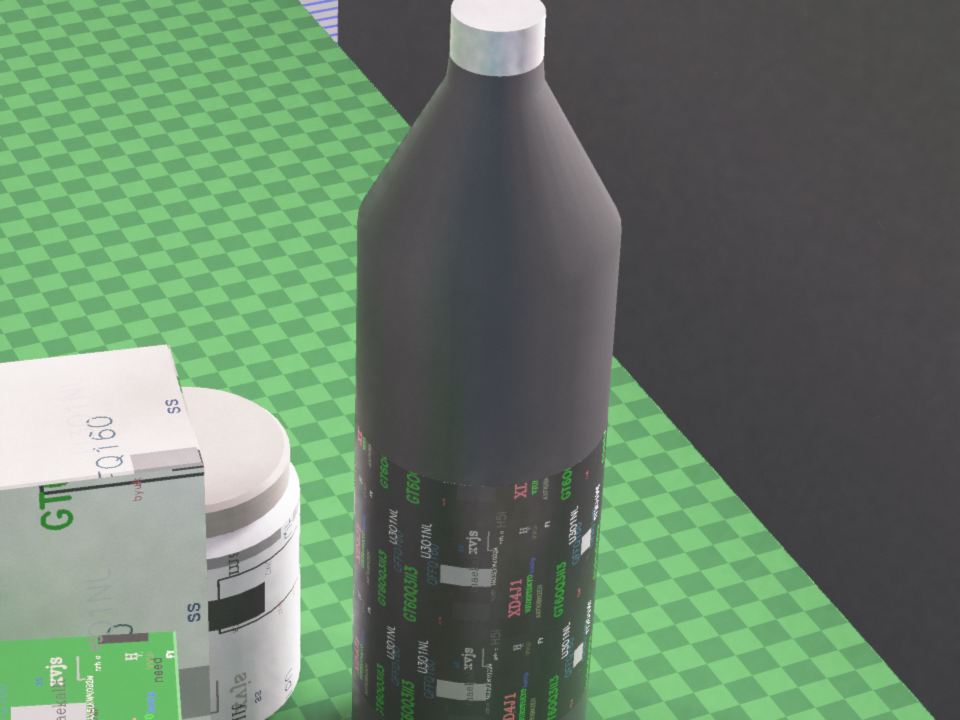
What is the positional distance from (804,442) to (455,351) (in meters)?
0.61

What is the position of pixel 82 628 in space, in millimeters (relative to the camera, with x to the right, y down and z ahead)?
(-127, 86, 906)

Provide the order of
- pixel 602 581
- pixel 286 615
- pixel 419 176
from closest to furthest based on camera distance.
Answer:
pixel 419 176, pixel 286 615, pixel 602 581

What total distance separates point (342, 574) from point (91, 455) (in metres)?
0.29

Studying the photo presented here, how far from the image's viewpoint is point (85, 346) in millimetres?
1288

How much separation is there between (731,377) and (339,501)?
41.6cm

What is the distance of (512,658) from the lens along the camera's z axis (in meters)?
1.00

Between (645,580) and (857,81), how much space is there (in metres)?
0.33

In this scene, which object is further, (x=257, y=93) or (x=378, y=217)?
(x=257, y=93)

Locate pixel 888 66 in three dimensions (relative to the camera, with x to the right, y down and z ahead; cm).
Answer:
(19.3, -13.9, 134.2)

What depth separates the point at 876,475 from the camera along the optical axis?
143.8 cm

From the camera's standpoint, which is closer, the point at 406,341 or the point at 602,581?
the point at 406,341

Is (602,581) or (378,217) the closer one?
(378,217)

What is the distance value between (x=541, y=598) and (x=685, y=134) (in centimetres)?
60.4

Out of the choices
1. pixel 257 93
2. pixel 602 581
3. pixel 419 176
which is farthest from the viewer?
pixel 257 93

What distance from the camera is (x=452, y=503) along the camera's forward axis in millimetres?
959

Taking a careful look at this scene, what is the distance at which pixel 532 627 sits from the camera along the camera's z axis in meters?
0.99

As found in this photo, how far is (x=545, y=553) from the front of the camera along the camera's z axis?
0.98 m

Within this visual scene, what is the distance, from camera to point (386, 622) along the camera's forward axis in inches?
39.49

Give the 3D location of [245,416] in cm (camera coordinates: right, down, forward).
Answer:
(-8.7, 2.1, 105.6)

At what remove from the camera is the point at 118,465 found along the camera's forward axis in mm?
879

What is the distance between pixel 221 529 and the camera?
3.335ft

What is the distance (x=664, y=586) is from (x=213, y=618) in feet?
0.70
